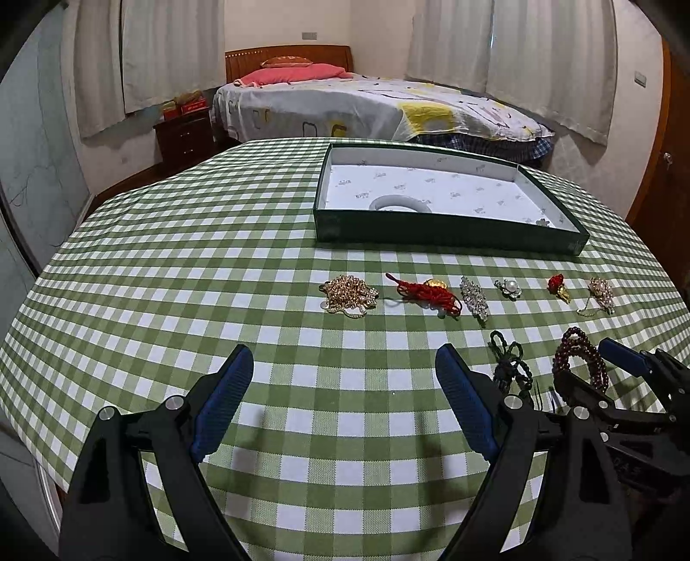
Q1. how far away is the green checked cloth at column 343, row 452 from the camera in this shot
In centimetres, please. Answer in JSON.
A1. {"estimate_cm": 12.0}

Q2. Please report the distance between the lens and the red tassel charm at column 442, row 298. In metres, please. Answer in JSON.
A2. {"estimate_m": 0.188}

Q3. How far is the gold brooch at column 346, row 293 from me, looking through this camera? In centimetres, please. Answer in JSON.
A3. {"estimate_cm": 19.6}

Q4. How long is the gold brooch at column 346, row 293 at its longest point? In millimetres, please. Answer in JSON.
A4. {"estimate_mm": 44}

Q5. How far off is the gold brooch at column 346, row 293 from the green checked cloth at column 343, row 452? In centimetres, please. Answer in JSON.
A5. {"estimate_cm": 11.2}

